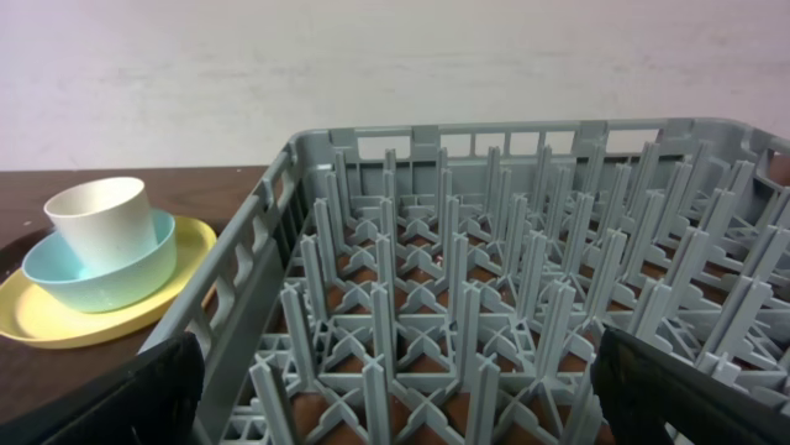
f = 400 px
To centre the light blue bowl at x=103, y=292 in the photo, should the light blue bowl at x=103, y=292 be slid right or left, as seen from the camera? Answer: Right
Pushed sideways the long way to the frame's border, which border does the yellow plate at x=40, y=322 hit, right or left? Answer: Right
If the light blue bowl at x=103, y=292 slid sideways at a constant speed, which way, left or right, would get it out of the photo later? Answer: Right
